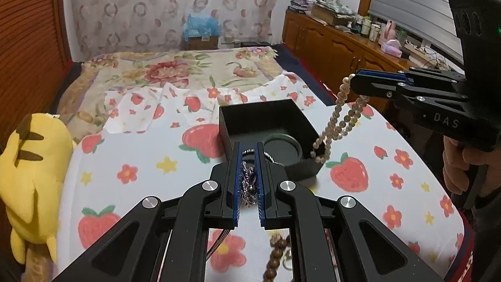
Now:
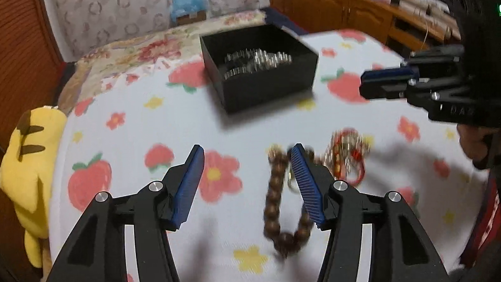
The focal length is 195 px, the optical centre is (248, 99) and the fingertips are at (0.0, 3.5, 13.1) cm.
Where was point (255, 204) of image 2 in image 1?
[255, 278]
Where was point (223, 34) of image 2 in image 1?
[240, 106]
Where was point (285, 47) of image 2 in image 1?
[294, 127]
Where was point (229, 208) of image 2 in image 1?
[233, 279]
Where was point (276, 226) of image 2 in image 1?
out of view
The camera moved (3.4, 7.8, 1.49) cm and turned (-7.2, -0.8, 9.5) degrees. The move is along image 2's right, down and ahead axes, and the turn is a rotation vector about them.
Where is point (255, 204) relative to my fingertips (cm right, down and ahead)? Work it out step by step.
In image 1: (255, 278)
Lens distortion: too large to triangulate
Depth by eye: about 15.5 cm
Right of the camera: about 0.6 cm
Down from the camera: about 9.3 cm
From the fingertips = (right, down, depth) - fingertips = (0.6, 9.3, 15.5) - (0.0, 3.5, 13.1) = (0.6, 5.8, 2.4) cm
Between the fingers? no
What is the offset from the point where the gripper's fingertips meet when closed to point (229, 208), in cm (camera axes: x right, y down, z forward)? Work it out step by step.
In image 1: (233, 279)
Lens distortion: too large to triangulate
Depth by eye: about 15.2 cm
Right of the camera: about -1.7 cm
Down from the camera: about 9.7 cm
From the fingertips = (right, down, depth) - fingertips = (-1.7, 9.7, 15.2) - (0.0, 3.5, 13.1) = (-1.7, 6.2, 2.1) cm
Between the fingers? no
